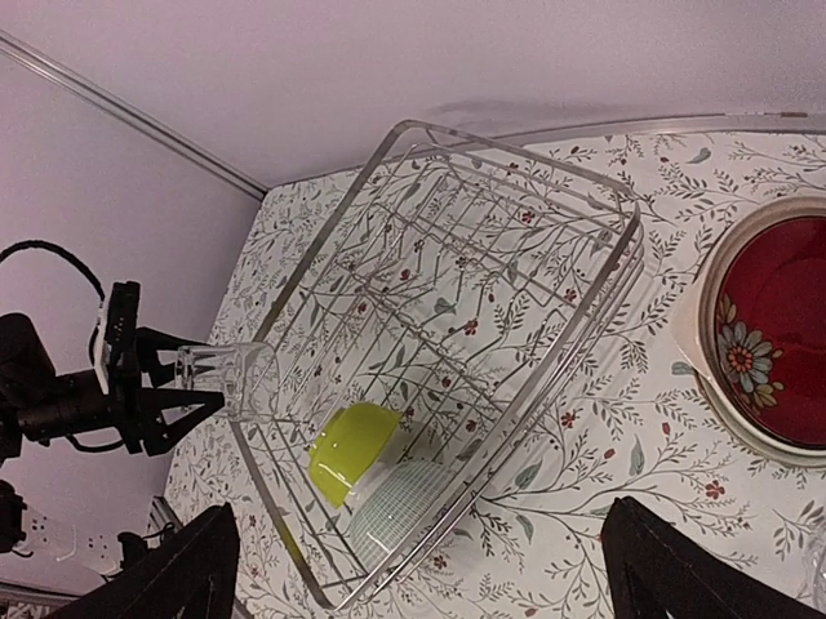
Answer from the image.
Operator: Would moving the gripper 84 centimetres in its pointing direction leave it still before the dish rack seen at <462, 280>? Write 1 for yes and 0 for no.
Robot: 0
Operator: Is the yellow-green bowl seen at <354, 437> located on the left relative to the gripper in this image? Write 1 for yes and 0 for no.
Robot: 1
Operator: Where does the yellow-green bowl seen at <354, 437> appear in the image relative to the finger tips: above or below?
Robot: above
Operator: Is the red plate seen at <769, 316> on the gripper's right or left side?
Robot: right
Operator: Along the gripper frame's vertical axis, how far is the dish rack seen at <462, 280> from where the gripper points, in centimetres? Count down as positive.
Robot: +8.9
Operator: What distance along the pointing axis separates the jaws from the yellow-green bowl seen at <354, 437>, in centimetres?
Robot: 21.7
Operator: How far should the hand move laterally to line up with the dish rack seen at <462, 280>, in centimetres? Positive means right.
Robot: +5.2
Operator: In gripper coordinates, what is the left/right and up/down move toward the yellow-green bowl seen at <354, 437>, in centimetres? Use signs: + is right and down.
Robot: [-5.2, +16.6]
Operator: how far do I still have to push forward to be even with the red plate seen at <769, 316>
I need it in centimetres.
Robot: 14.4
